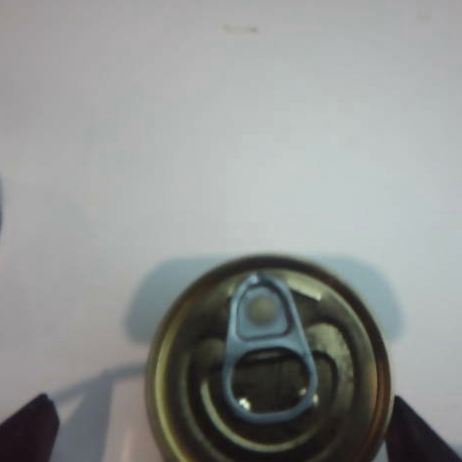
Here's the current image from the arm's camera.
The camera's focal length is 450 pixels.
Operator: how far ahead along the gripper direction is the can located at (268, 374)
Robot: The can located at (268, 374): 0.008 m.
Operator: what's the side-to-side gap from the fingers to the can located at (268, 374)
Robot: For the can located at (268, 374): 0.010 m to the right.
